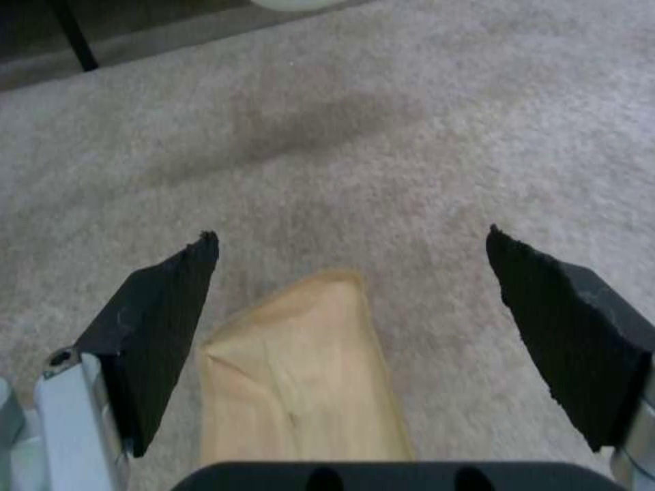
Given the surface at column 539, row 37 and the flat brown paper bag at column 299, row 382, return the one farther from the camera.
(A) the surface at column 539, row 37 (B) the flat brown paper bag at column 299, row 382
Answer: A
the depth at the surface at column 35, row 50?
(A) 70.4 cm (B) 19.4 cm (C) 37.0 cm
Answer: A
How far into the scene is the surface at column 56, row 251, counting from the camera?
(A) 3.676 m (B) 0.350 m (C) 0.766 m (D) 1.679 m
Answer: B
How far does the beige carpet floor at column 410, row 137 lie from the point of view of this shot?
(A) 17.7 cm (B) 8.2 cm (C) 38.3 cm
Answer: C
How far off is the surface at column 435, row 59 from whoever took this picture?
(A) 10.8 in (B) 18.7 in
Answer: B
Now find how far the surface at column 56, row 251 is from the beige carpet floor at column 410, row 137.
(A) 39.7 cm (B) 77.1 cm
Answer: A
